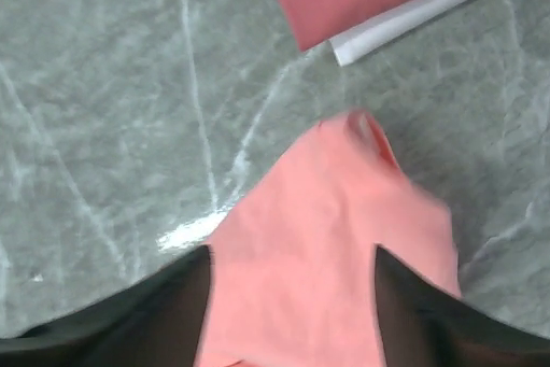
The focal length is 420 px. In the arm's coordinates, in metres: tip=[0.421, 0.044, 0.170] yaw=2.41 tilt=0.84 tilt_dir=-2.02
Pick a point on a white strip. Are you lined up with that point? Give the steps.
White strip: pixel (353, 44)
Spot straight below the gripper: (356, 219)
Error right in the image ~ -0.007 m
Error up in the image ~ 0.111 m
Image right, in the arm's axes = (cos(yaw), sin(yaw)) = (cos(2.41), sin(2.41)) = (-0.744, 0.668)
Image up, in the arm's axes = (-sin(yaw), cos(yaw)) = (-0.668, -0.744)
Move = error right * image right + error up * image up = -0.007 * (-0.744, 0.668) + 0.111 * (-0.668, -0.744) = (-0.069, -0.087) m
Target = tip + move = (0.421, 0.044) + (-0.069, -0.087) = (0.352, -0.043) m
Distance to move = sqrt((-0.069)**2 + (-0.087)**2) = 0.111 m
Lined up (within 0.02 m)? 0.111 >= 0.02, so no
